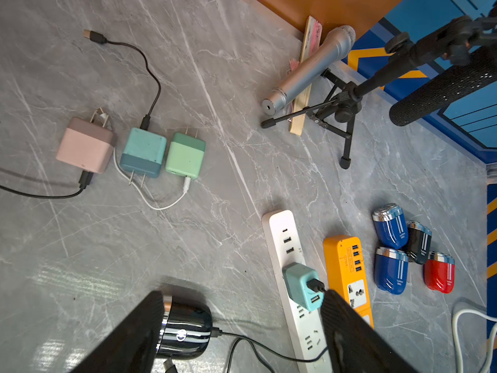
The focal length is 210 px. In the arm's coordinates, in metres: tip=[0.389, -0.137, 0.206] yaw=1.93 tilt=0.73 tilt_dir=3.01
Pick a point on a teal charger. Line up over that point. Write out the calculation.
Teal charger: at (144, 150)
Where the gripper would land: (187, 249)
Offset right in the picture ≈ -0.055 m
Offset up in the picture ≈ 0.108 m
Picture right, in the arm's axes = (cos(yaw), sin(yaw)) = (cos(1.93), sin(1.93)) = (-0.352, 0.936)
Picture up, in the arm's axes = (-sin(yaw), cos(yaw)) = (-0.936, -0.352)
Move = offset right × picture right + offset up × picture up = -0.055 × (-0.352, 0.936) + 0.108 × (-0.936, -0.352) = (-0.082, -0.089) m
Target = tip + move = (0.389, -0.137) + (-0.082, -0.089) = (0.307, -0.226) m
Distance to move = √((-0.082)² + (-0.089)²) = 0.121 m
Lined up to begin with (within 0.02 m)? 0.121 ≥ 0.02, so no
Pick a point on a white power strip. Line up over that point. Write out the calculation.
White power strip: at (303, 321)
Where the gripper would land: (187, 249)
Offset right in the picture ≈ 0.156 m
Offset up in the picture ≈ -0.096 m
Picture right, in the arm's axes = (cos(yaw), sin(yaw)) = (cos(1.93), sin(1.93)) = (-0.352, 0.936)
Picture up, in the arm's axes = (-sin(yaw), cos(yaw)) = (-0.936, -0.352)
Move = offset right × picture right + offset up × picture up = 0.156 × (-0.352, 0.936) + (-0.096) × (-0.936, -0.352) = (0.035, 0.180) m
Target = tip + move = (0.389, -0.137) + (0.035, 0.180) = (0.424, 0.043) m
Distance to move = √(0.035² + 0.180²) = 0.183 m
Lined up to begin with (within 0.02 m)? 0.183 ≥ 0.02, so no
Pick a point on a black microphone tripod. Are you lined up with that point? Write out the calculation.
Black microphone tripod: at (421, 55)
Where the gripper would land: (187, 249)
Offset right in the picture ≈ 0.190 m
Offset up in the picture ≈ 0.181 m
Picture right, in the arm's axes = (cos(yaw), sin(yaw)) = (cos(1.93), sin(1.93)) = (-0.352, 0.936)
Picture up, in the arm's axes = (-sin(yaw), cos(yaw)) = (-0.936, -0.352)
Move = offset right × picture right + offset up × picture up = 0.190 × (-0.352, 0.936) + 0.181 × (-0.936, -0.352) = (-0.236, 0.114) m
Target = tip + move = (0.389, -0.137) + (-0.236, 0.114) = (0.153, -0.023) m
Distance to move = √((-0.236)² + 0.114²) = 0.262 m
Lined up (within 0.02 m)? 0.262 ≥ 0.02, so no
